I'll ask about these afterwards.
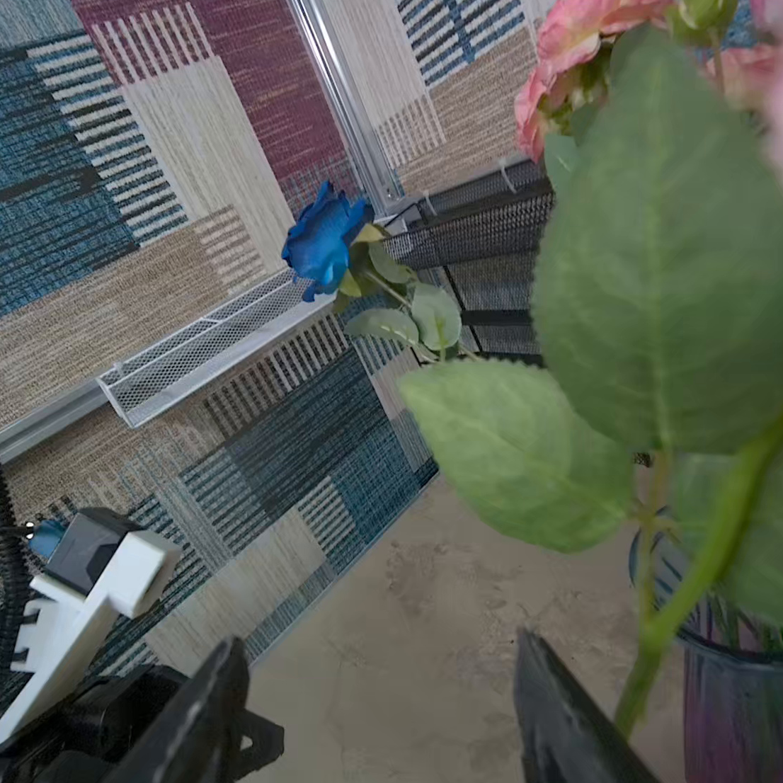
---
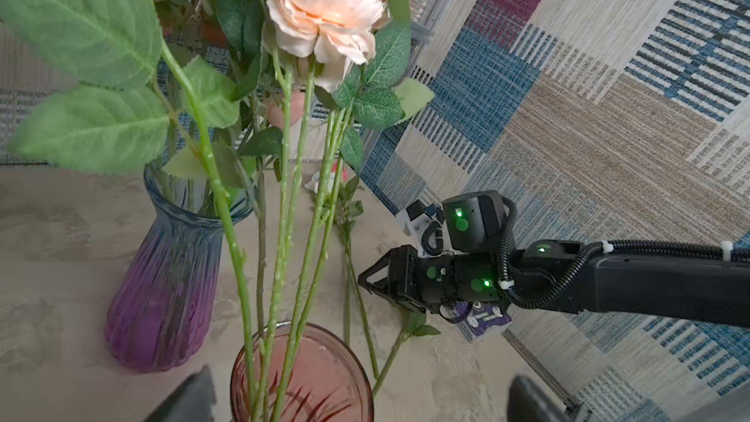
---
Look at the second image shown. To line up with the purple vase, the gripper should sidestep left.
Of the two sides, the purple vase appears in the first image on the right.
